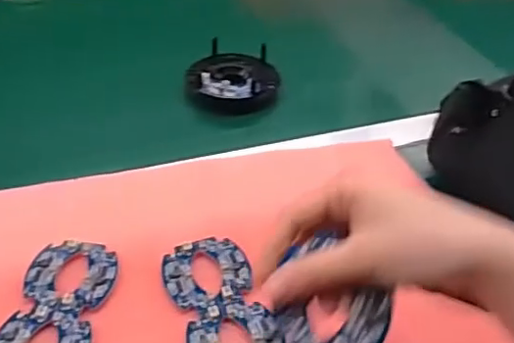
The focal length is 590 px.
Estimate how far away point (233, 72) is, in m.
0.639
